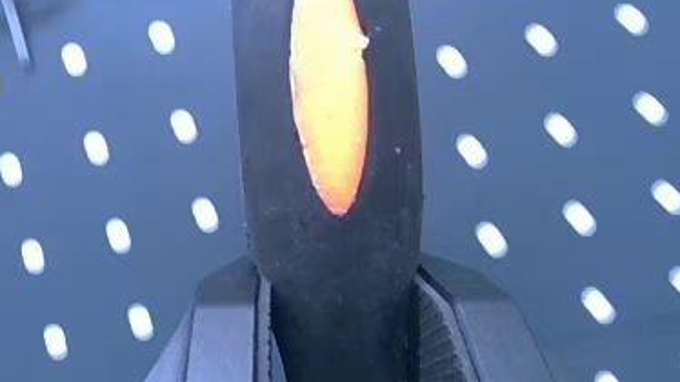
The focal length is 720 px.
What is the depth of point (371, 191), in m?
0.09
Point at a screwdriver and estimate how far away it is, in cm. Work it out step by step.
Pixel: (322, 39)
Opposite edges: (256, 260), (419, 247)
Span in pixels = √((419 - 256)² + (260 - 247)²) = 164 px
Real span ≈ 2.0 cm
Depth = focal length × real span / span in pixels = 720 × 2.0 / 164 = 8.8 cm
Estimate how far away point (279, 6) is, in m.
0.09
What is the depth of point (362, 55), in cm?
8.5
